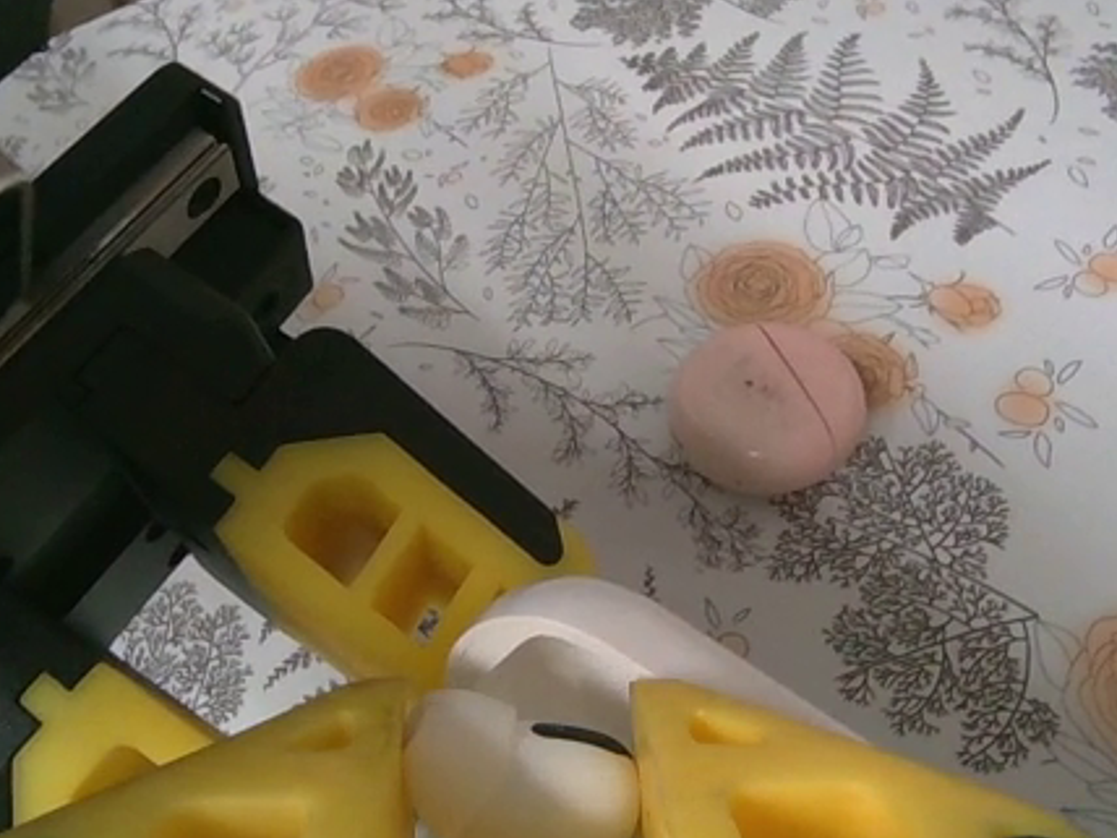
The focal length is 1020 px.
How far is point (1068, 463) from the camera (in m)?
0.251
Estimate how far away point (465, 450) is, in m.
0.116
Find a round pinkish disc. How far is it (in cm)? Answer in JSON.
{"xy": [765, 398], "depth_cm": 25.4}
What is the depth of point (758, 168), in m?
0.345
